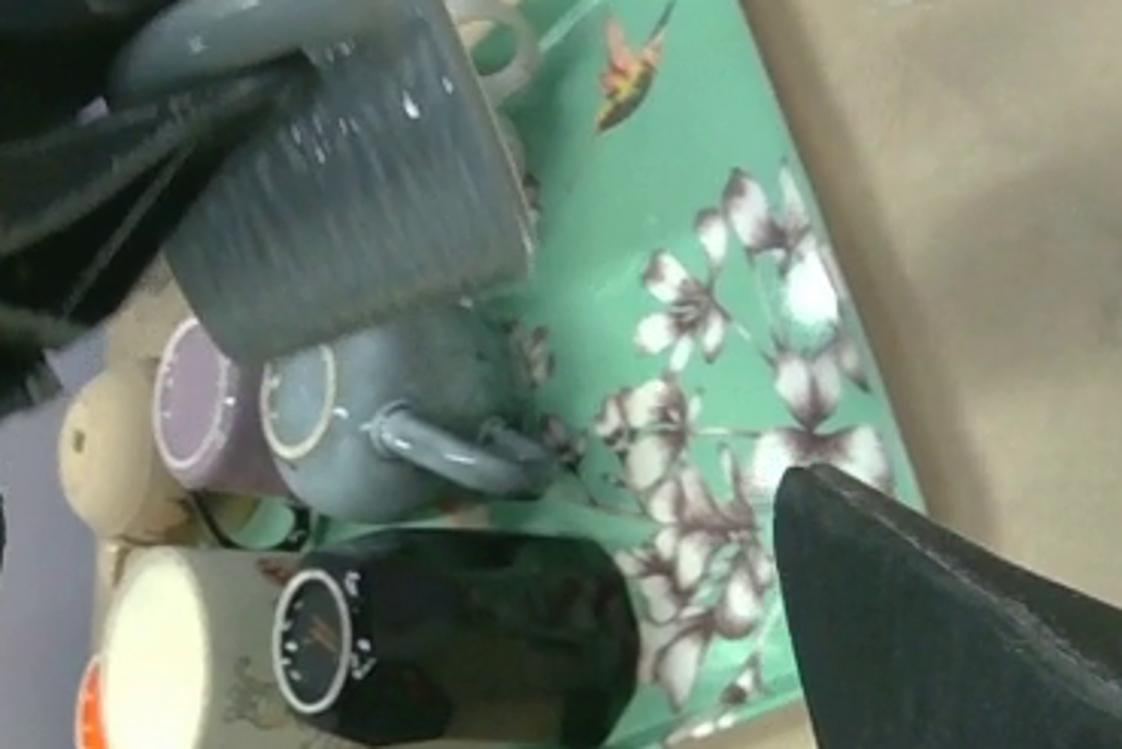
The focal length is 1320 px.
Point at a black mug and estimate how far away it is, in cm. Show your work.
Pixel: (459, 647)
Edges: (280, 645), (638, 645)
Size in the image = 638 - 280 = 358 px
True size ≈ 12.6 cm
Distance from the camera = focal length × true size / size in the image = 1320 × 12.6 / 358 = 46.5 cm
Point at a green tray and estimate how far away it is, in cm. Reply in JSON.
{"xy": [683, 319], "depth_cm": 47.5}
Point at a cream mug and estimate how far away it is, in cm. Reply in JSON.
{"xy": [210, 744], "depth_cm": 49.9}
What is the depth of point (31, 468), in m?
0.884
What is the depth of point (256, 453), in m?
0.571
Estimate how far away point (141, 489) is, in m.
0.658
